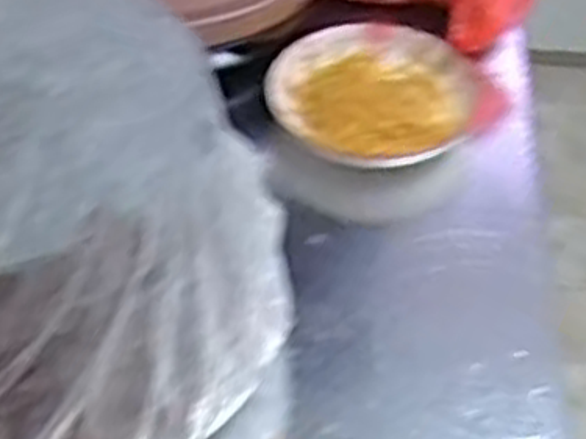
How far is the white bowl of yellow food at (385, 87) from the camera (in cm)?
104.1
